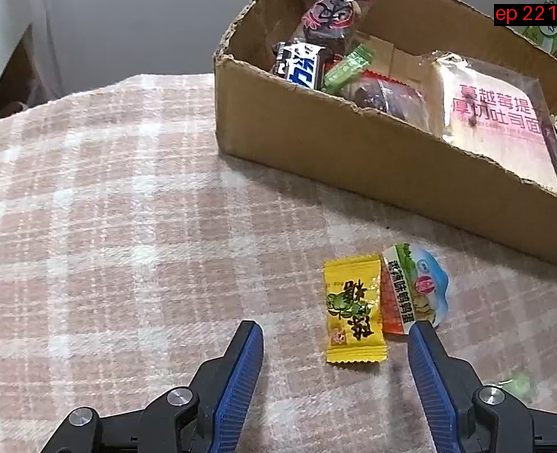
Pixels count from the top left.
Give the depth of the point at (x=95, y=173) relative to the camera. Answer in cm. 17 cm
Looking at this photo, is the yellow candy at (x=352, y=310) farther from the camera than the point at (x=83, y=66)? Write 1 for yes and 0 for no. 0
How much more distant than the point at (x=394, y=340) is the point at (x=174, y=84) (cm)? 5 cm
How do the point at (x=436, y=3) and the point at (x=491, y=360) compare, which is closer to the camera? the point at (x=491, y=360)
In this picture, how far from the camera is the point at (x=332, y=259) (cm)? 17 cm
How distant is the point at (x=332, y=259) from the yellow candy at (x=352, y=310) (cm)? 3 cm
